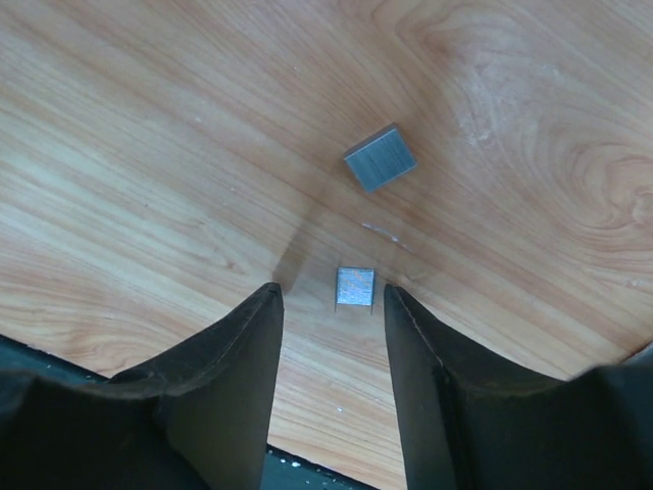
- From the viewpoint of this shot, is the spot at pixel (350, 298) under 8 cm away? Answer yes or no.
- no
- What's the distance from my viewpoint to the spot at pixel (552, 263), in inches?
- 5.4 in
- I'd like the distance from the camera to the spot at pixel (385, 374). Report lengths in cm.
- 16.9 cm
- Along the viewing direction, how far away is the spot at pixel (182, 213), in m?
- 0.141 m
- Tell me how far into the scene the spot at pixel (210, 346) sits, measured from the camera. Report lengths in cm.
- 9.0 cm
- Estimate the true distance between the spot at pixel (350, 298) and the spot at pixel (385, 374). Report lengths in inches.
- 1.5 in
